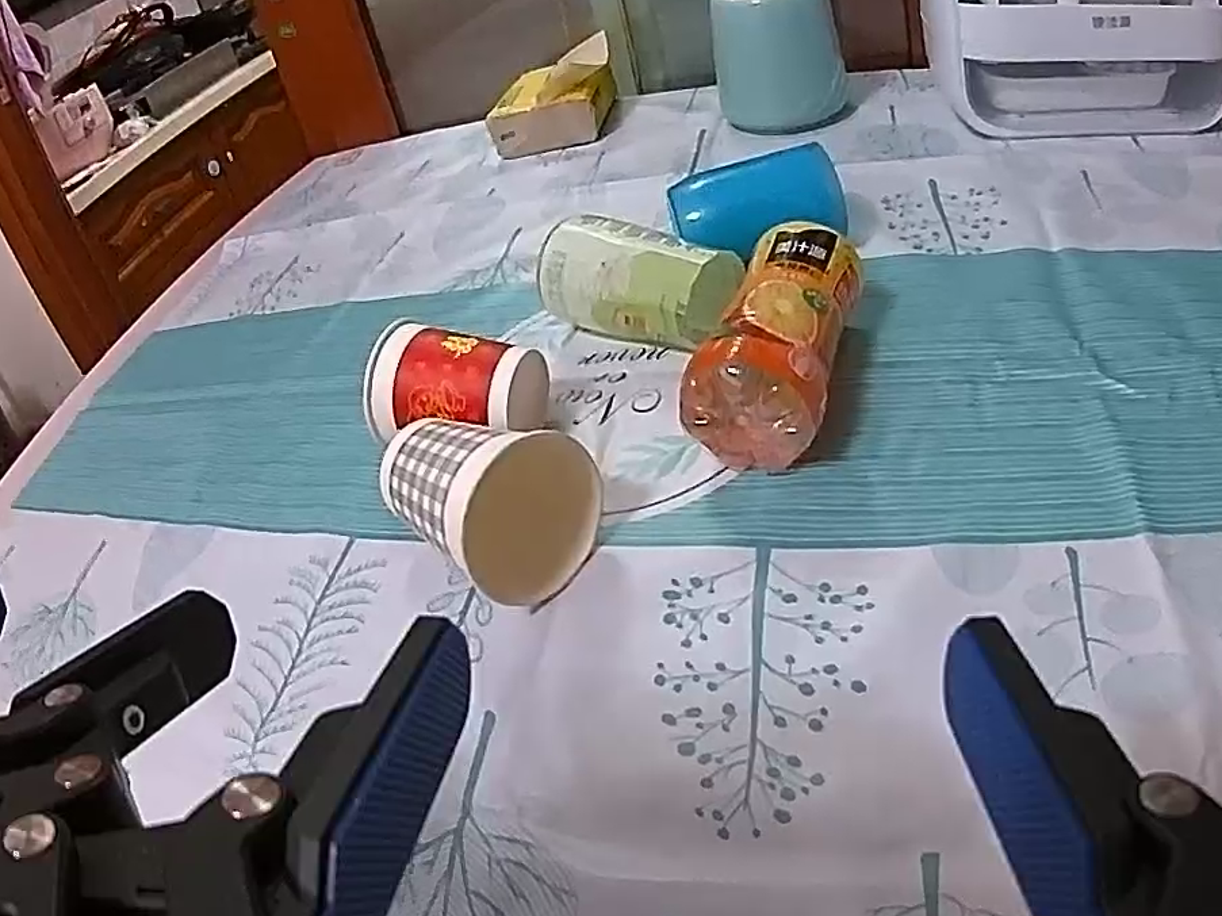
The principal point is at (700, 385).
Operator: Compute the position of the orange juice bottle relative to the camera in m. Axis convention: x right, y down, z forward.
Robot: [0.019, -0.010, 0.344]
